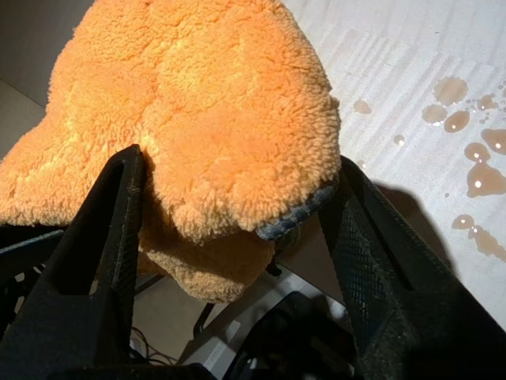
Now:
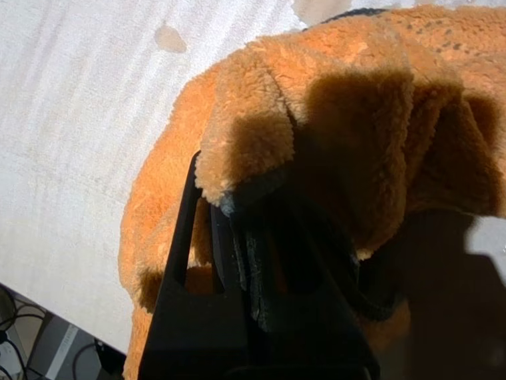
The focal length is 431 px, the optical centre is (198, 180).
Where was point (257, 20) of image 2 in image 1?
[413, 99]
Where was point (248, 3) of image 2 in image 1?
[408, 91]
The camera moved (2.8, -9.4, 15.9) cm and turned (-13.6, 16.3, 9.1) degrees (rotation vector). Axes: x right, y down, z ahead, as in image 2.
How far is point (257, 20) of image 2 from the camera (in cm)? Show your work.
Same point in image 1: (413, 99)
Lens distortion: small
With the camera's turn undone = (413, 99) rotated by (13.6, -16.3, -9.1) degrees = (264, -25)
Disparity in y = -25 - 20 = -45 px
Pixels from centre = -25 - 180 = -205 px
Depth = (focal length * move down - pixels from centre * move ahead) / disparity = (431 * (-9.4) - (-205) * 15.9) / (-45) = (-4051.4 - (-3259.5)) / (-45) = -791.9 / (-45) = 17.6 cm
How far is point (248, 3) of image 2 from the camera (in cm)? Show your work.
Same point in image 1: (408, 91)
Lens distortion: small
With the camera's turn undone = (408, 91) rotated by (13.6, -16.3, -9.1) degrees = (259, -34)
Disparity in y = -34 - 3 = -37 px
Pixels from centre = -34 - 180 = -214 px
Depth = (focal length * move down - pixels from centre * move ahead) / disparity = (431 * (-9.4) - (-214) * 15.9) / (-37) = (-4051.4 - (-3402.6)) / (-37) = -648.8 / (-37) = 17.5 cm
